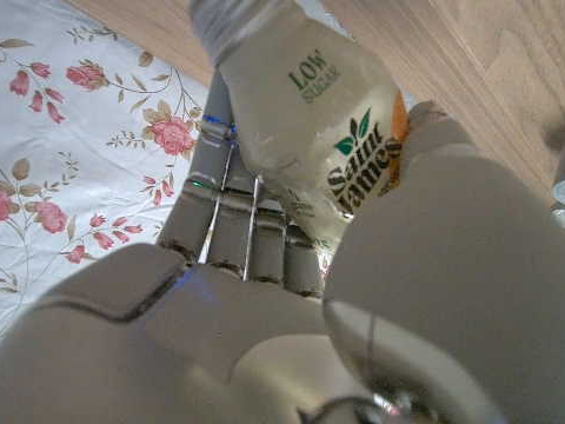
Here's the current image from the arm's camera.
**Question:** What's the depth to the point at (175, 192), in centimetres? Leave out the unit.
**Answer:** 42.4

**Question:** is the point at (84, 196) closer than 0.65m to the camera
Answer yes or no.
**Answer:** Yes.

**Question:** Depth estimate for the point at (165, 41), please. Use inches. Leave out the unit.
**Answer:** 13.0

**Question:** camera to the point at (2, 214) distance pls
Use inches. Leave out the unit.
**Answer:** 12.6

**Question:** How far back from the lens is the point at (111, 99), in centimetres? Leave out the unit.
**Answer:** 36.6

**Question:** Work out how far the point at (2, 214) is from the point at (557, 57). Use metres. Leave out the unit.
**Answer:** 0.576

